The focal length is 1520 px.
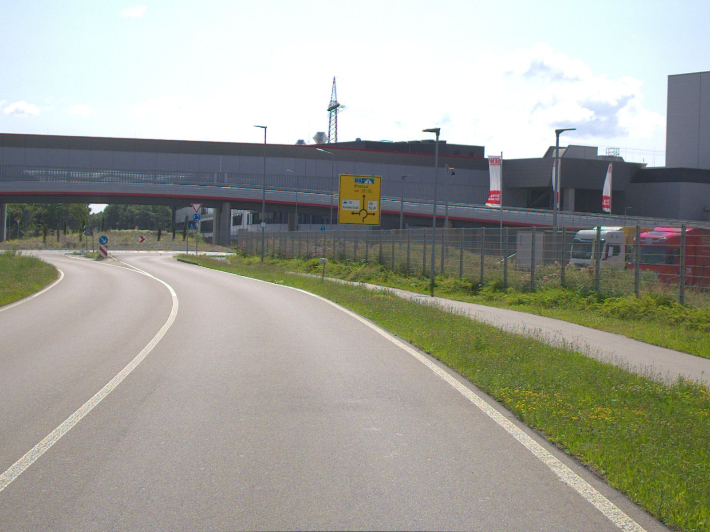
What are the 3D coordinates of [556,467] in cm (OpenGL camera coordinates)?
(136, -135, -1032)

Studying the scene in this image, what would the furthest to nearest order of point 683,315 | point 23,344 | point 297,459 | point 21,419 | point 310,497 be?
point 683,315 → point 23,344 → point 21,419 → point 297,459 → point 310,497

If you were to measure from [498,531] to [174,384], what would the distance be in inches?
318

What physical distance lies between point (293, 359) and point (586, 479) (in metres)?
9.41

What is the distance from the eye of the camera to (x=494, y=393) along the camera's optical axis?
15.2 metres

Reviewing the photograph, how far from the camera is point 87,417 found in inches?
508

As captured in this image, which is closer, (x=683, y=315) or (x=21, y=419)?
(x=21, y=419)

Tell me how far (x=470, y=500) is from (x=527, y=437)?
9.32ft

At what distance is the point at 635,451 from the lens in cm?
1112

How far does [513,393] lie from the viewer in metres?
14.4

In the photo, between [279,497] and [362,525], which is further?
[279,497]

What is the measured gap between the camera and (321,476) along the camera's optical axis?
980cm

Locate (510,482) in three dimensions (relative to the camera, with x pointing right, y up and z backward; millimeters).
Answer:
(978, -1356, -9582)

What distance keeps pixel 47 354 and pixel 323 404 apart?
21.9ft

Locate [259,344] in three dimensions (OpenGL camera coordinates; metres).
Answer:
(-1.36, -1.12, -21.76)

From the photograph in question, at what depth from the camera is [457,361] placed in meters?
18.7

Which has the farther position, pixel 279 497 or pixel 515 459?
pixel 515 459

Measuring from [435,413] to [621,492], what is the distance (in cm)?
405

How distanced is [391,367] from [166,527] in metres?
9.78

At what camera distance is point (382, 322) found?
88.3 feet

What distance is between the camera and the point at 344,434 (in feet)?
39.2

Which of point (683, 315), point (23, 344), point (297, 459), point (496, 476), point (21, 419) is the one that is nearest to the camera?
point (496, 476)

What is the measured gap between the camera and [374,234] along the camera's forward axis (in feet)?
210
